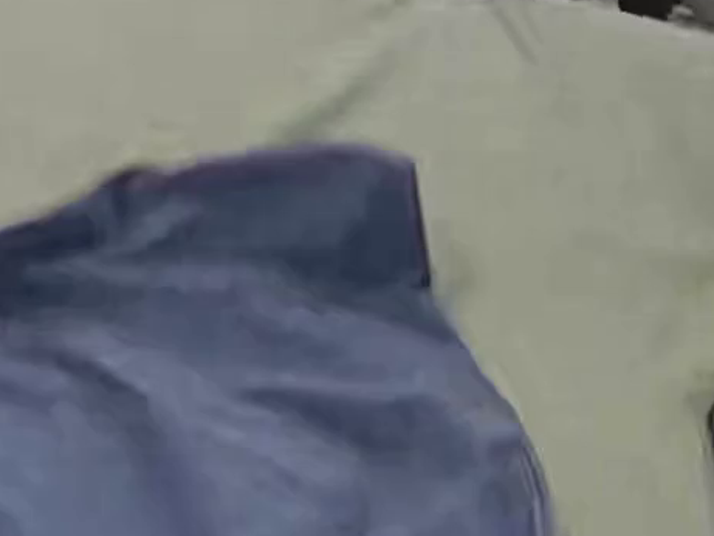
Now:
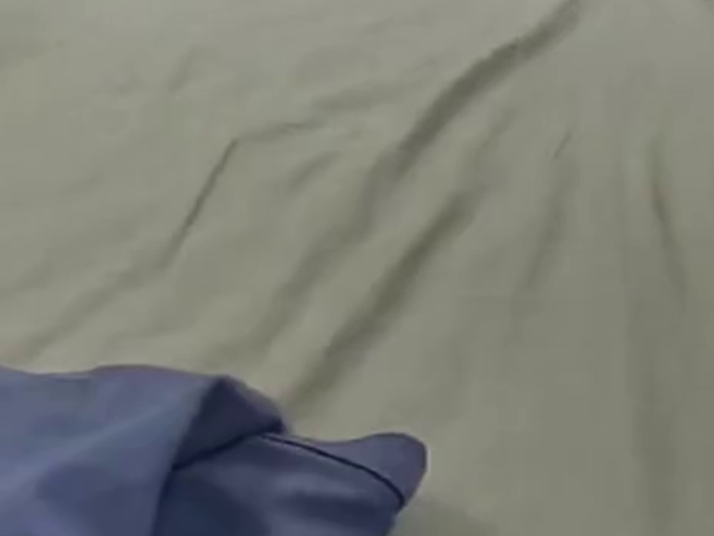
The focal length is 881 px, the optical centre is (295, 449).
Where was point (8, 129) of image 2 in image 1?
out of view
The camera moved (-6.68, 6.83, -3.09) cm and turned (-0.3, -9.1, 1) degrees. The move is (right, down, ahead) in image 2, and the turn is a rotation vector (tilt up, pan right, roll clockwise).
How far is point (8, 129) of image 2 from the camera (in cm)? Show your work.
Same point in image 1: out of view, so can't triangulate
Depth ~ 44.0 cm
